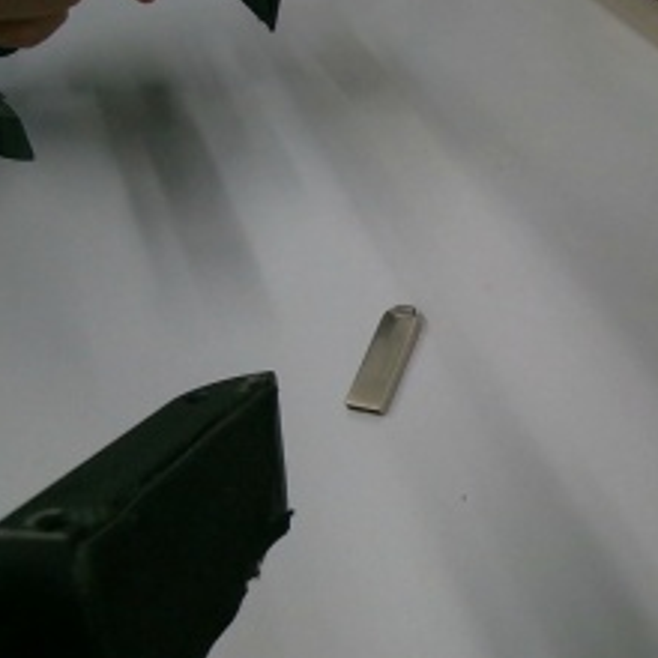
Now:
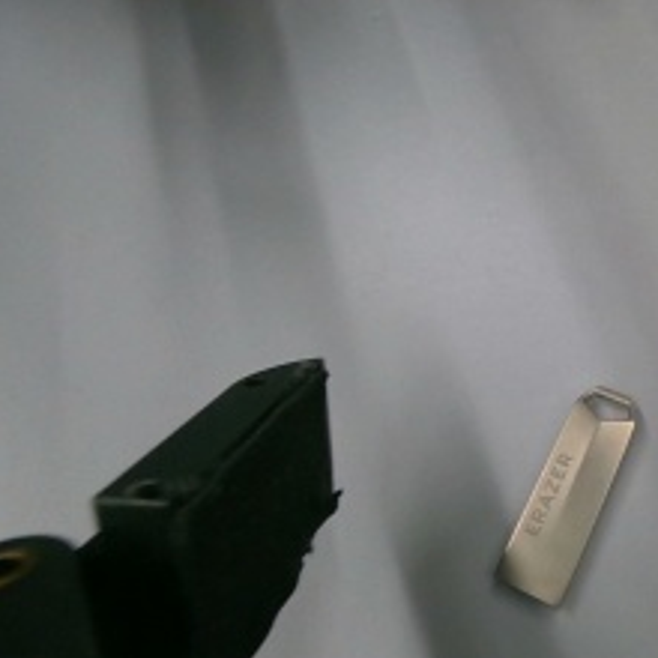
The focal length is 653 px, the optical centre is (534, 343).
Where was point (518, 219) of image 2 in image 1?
[360, 233]
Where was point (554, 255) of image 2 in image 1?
[381, 247]
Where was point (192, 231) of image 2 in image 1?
[168, 272]
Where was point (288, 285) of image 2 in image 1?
[229, 289]
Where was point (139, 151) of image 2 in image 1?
[130, 237]
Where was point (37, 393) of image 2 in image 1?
[80, 370]
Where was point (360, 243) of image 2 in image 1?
[269, 261]
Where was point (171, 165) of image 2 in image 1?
[151, 241]
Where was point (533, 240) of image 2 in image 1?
[369, 242]
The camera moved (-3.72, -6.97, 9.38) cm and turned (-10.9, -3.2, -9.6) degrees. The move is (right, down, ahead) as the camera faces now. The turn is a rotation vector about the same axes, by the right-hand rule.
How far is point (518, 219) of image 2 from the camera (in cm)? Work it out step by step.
Same point in image 1: (360, 233)
Lens distortion: small
Without the rotation = (360, 233) rotated by (10.9, 3.2, 9.6) degrees = (422, 76)
Shift in y = 76 - 219 = -143 px
Pixels from centre = 76 - 343 = -267 px
Depth = (focal length * move down - pixels from centre * move ahead) / shift = (653 * (-6.97) - (-267) * 9.38) / (-143) = (-4551.41 - (-2504.46)) / (-143) = -2046.95 / (-143) = 14.3 cm
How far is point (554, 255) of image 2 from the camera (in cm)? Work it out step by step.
Same point in image 1: (381, 247)
Lens distortion: small
Without the rotation = (381, 247) rotated by (10.9, 3.2, 9.6) degrees = (442, 95)
Shift in y = 95 - 255 = -160 px
Pixels from centre = 95 - 343 = -248 px
Depth = (focal length * move down - pixels from centre * move ahead) / shift = (653 * (-6.97) - (-248) * 9.38) / (-160) = (-4551.41 - (-2326.24)) / (-160) = -2225.17 / (-160) = 13.9 cm
